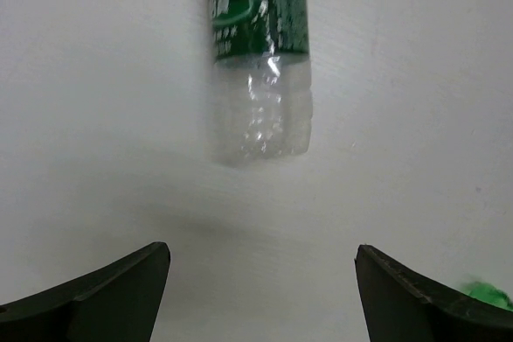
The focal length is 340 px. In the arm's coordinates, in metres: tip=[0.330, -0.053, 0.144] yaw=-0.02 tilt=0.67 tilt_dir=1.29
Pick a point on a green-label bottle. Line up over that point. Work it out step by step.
Green-label bottle: at (262, 96)
Where the gripper would land: (234, 196)
Offset right in the image ≈ 0.022 m
Offset up in the image ≈ 0.075 m
Image right, in the arm's axes = (cos(yaw), sin(yaw)) = (cos(-0.02), sin(-0.02)) = (1.000, -0.020)
Image up, in the arm's axes = (-sin(yaw), cos(yaw)) = (0.020, 1.000)
Move = offset right * image right + offset up * image up = 0.022 * (1.000, -0.020) + 0.075 * (0.020, 1.000) = (0.024, 0.075) m
Goal = tip + move = (0.330, -0.053) + (0.024, 0.075) = (0.354, 0.022) m
Length of the move = sqrt(0.024^2 + 0.075^2) = 0.079 m
Already lined up (within 0.02 m)? 0.079 >= 0.02, so no
